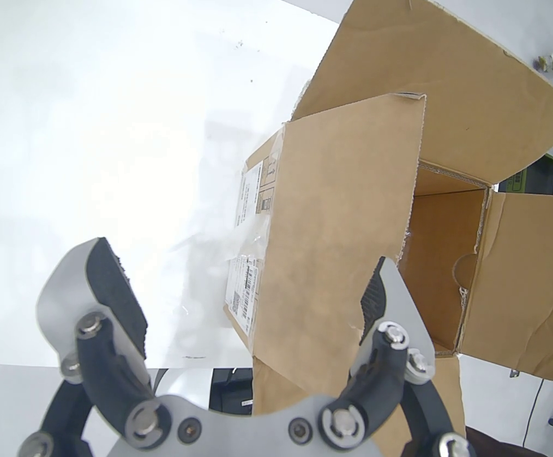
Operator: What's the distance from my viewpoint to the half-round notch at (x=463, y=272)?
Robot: 15.0 in
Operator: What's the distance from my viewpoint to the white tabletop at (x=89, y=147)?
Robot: 12.9 in
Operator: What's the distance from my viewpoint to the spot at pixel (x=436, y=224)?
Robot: 16.8 in
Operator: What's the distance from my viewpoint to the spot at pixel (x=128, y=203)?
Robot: 13.6 in
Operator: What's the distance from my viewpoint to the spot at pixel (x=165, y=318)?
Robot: 14.4 in
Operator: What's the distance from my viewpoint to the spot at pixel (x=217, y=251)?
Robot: 15.5 in
